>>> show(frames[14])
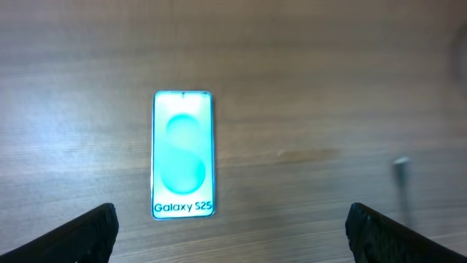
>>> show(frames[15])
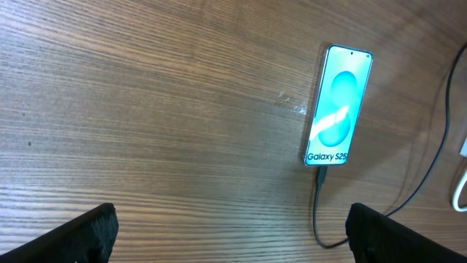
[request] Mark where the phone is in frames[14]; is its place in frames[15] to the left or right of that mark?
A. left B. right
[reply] B
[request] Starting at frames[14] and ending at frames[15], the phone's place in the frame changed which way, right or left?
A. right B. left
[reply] A
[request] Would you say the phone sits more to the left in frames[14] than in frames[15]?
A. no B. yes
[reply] B
